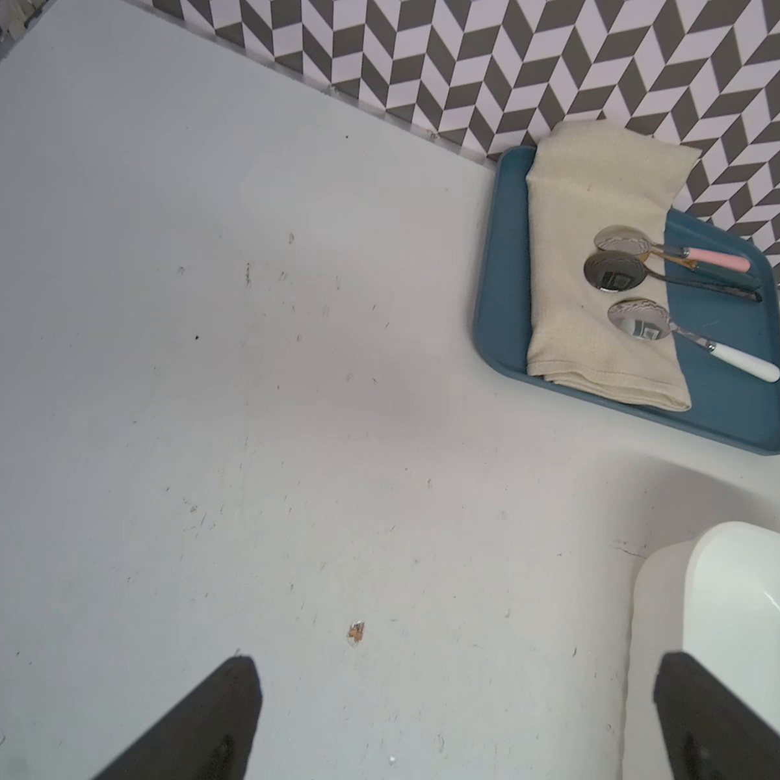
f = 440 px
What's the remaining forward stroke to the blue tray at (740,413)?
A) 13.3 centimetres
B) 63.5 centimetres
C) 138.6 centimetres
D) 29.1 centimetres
D) 29.1 centimetres
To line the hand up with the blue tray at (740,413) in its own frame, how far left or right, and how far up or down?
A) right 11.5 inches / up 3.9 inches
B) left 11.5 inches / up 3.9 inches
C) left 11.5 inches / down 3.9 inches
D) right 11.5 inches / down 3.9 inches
D) right 11.5 inches / down 3.9 inches
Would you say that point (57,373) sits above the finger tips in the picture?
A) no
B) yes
B) yes
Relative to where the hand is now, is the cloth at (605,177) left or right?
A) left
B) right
B) right
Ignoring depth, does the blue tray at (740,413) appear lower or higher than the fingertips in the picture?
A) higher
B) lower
A) higher
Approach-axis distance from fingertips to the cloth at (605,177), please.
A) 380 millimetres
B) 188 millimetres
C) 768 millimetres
A) 380 millimetres
